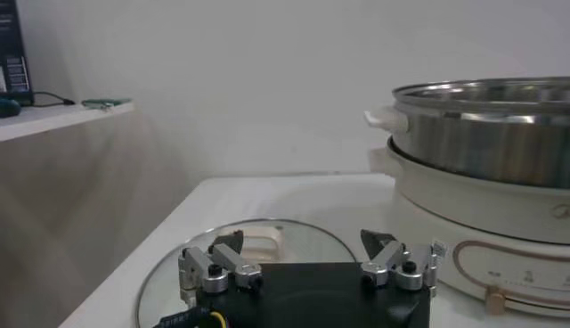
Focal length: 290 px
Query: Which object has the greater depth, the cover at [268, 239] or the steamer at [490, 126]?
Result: That would be the cover.
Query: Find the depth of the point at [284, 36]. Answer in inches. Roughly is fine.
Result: The camera is 25 inches from the point at [284, 36].
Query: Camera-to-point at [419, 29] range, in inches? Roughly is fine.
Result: About 24 inches.
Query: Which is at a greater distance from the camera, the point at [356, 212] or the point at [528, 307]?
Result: I'd go with the point at [356, 212].
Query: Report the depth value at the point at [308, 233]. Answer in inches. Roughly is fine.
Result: Estimated at 19 inches.
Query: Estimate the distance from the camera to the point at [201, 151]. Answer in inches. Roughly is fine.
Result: Close to 30 inches.
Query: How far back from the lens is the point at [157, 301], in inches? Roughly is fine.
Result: Its depth is about 14 inches.
